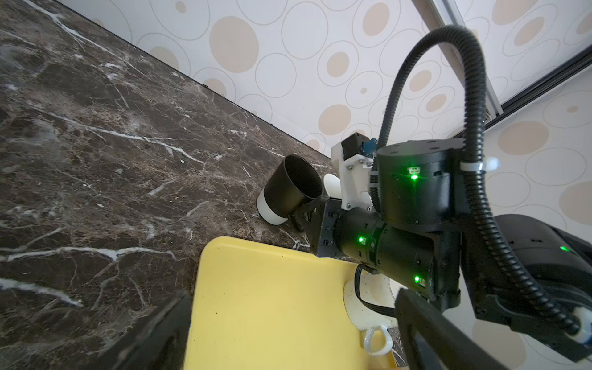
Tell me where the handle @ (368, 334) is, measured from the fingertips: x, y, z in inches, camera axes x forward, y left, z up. 10.8, -5.3, -7.8
